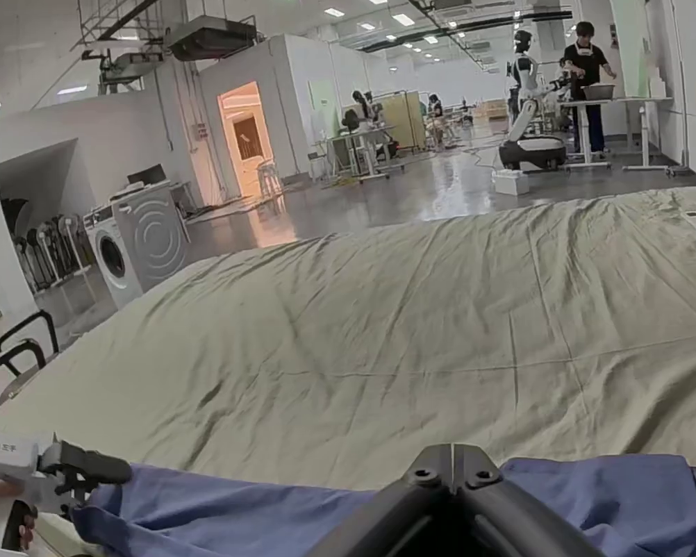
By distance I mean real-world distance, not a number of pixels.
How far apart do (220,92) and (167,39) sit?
165.3 centimetres

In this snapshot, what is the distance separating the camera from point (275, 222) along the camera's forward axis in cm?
495.3

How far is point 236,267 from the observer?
4.355 feet

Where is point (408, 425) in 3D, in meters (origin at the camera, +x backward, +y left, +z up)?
(-0.441, -0.065, -0.173)

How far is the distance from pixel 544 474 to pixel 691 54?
342.7 cm

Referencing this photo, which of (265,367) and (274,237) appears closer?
(265,367)

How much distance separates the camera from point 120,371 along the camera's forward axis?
0.82 meters

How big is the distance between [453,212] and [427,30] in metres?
5.45

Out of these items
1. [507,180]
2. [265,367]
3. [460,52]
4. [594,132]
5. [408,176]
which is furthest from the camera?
[460,52]

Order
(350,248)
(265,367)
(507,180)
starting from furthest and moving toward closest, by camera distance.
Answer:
1. (507,180)
2. (350,248)
3. (265,367)

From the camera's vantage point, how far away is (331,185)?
6337 millimetres

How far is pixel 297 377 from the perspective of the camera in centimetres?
60.7

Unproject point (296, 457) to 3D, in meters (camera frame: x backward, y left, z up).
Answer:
(-0.448, 0.070, -0.212)

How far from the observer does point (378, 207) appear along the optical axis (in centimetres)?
406.9

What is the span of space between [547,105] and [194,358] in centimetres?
440.6

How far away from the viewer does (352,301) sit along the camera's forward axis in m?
0.81

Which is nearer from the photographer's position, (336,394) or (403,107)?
(336,394)

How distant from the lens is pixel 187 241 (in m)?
3.17

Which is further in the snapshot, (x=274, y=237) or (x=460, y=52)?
(x=460, y=52)

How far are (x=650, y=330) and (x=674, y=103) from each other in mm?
3675

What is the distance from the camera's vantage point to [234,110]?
7.54m

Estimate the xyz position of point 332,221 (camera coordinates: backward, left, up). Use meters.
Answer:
(-4.068, 0.171, 0.578)

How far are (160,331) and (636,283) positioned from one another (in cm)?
107.0
